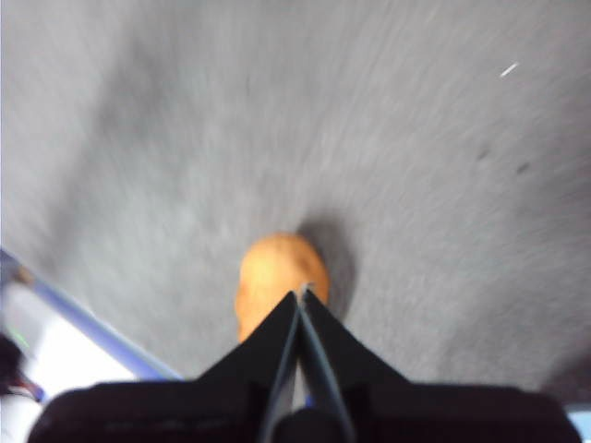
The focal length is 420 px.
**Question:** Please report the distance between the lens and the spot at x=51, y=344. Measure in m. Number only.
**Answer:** 0.439

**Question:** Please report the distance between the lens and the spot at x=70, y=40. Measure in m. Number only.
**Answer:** 0.446

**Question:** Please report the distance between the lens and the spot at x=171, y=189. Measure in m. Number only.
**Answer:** 0.376

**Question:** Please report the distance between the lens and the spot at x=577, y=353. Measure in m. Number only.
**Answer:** 0.239

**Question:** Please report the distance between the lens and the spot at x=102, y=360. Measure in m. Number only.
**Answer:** 0.405

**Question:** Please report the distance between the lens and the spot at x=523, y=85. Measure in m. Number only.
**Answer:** 0.257

